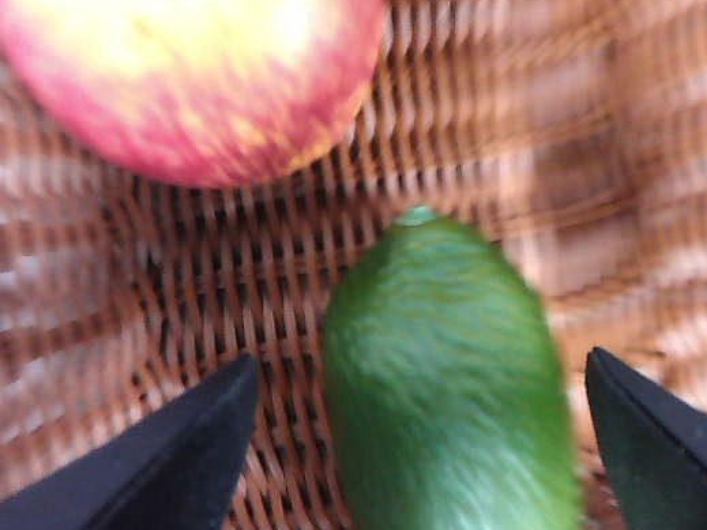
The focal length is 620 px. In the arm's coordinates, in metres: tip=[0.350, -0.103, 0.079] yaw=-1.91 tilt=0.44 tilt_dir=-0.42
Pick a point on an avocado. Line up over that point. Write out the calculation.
Avocado: at (448, 390)
Where the gripper would land: (429, 368)
Gap right in the picture ~ 0.003 m
Gap up in the picture ~ -0.003 m
Picture right, in the arm's axes = (cos(yaw), sin(yaw)) = (cos(-1.91), sin(-1.91)) = (-0.333, -0.943)
Picture up, in the arm's axes = (-sin(yaw), cos(yaw)) = (0.943, -0.333)
Move = gap right * picture right + gap up * picture up = 0.003 * (-0.333, -0.943) + (-0.003) * (0.943, -0.333) = (-0.004, -0.002) m
Goal = tip + move = (0.350, -0.103) + (-0.004, -0.002) = (0.346, -0.105) m
Distance to move = sqrt((-0.004)**2 + (-0.002)**2) = 0.004 m
Lined up already (within 0.02 m)? 0.004 < 0.02, so yes
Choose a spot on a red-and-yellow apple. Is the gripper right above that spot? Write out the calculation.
Red-and-yellow apple: at (170, 29)
Where the gripper would land: (429, 368)
Gap right in the picture ~ -0.042 m
Gap up in the picture ~ 0.059 m
Picture right, in the arm's axes = (cos(yaw), sin(yaw)) = (cos(-1.91), sin(-1.91)) = (-0.333, -0.943)
Picture up, in the arm's axes = (-sin(yaw), cos(yaw)) = (0.943, -0.333)
Move = gap right * picture right + gap up * picture up = -0.042 * (-0.333, -0.943) + 0.059 * (0.943, -0.333) = (0.070, 0.020) m
Goal = tip + move = (0.350, -0.103) + (0.070, 0.020) = (0.420, -0.083) m
Distance to move = sqrt(0.070**2 + 0.020**2) = 0.073 m
Lined up (within 0.02 m)? 0.073 >= 0.02, so no
